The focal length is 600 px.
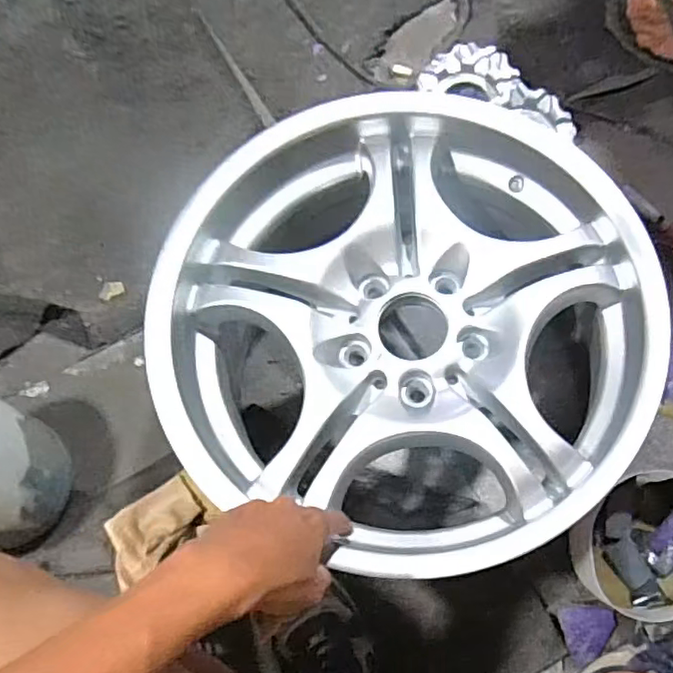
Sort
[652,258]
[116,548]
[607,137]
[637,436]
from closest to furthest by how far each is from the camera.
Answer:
[637,436] < [652,258] < [116,548] < [607,137]

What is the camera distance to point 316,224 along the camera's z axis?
27.81 inches

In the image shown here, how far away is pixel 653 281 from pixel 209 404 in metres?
0.424

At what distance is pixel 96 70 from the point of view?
3.228ft

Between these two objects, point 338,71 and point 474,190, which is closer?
point 474,190

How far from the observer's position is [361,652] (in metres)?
0.584

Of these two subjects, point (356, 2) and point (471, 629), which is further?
point (356, 2)

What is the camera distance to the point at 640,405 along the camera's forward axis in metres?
0.491

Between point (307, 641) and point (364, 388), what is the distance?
276 mm

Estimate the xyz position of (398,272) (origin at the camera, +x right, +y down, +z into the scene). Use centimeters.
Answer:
(6.7, -5.6, 60.9)

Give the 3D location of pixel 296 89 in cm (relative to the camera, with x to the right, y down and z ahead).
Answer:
(-3.7, -32.1, 93.2)

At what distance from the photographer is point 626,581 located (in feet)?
1.923

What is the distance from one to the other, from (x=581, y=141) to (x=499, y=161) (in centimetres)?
26.1

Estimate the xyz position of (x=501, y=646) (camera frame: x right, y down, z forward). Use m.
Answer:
(0.183, 0.346, 0.599)

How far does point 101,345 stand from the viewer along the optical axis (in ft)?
2.752

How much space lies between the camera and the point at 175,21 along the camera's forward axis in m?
0.981

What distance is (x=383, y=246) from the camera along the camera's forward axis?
0.606 meters

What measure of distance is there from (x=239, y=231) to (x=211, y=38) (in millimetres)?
441

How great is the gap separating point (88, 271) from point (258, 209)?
33.2 cm

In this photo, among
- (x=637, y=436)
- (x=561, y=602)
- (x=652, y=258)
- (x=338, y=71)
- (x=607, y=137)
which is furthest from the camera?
(x=338, y=71)

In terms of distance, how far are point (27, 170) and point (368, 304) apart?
1.927 feet

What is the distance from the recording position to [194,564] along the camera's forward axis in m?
0.339

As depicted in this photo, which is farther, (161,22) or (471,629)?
(161,22)
